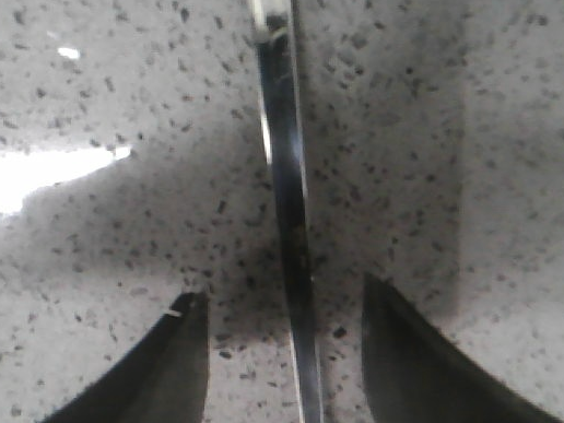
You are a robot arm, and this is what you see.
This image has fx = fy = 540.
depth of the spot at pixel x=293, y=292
13.4 centimeters
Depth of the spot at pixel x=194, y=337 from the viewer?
9.9 centimeters
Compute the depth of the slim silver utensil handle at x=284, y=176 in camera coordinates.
12.3 centimeters
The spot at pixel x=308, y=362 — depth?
14.1 centimeters
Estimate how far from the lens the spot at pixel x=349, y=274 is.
13.4 centimeters
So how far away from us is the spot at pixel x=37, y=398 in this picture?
13.5 centimeters
